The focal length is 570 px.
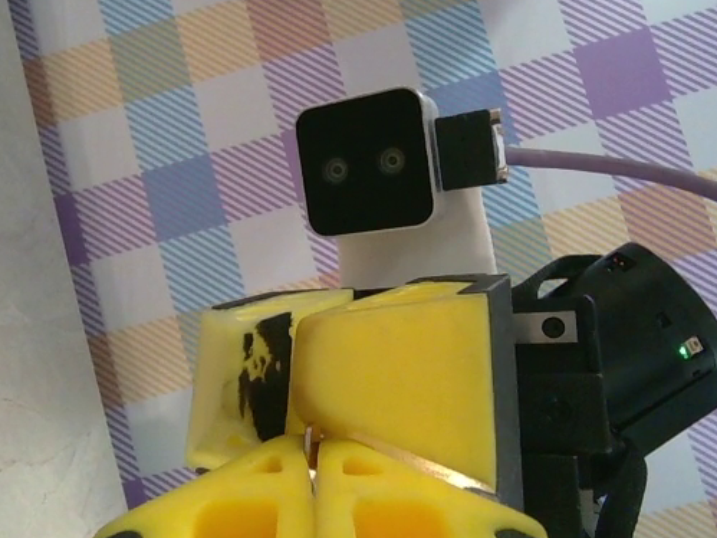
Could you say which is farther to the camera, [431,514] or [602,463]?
[602,463]

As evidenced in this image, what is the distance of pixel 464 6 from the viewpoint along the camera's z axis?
0.67 m

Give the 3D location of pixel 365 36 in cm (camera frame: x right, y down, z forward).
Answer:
(0.8, -27.6, 66.6)

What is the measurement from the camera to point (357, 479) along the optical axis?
0.07m

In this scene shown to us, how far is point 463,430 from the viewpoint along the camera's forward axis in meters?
0.09

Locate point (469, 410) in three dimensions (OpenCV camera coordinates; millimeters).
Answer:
(18, 23, 93)

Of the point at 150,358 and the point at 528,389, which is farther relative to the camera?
the point at 150,358

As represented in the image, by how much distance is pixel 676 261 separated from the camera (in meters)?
0.66

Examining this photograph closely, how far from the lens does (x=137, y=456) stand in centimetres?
64.9

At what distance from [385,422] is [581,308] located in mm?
95

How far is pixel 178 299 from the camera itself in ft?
2.15

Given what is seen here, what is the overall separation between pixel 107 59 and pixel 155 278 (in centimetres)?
27.7

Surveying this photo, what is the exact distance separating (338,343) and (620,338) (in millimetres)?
159

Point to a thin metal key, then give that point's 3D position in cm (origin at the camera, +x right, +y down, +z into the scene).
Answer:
(312, 443), at (-0.7, 2.7, 8.7)

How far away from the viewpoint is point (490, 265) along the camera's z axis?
7.02 inches

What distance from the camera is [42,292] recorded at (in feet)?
1.68

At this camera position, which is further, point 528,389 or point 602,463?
point 602,463

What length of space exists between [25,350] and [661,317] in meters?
0.47
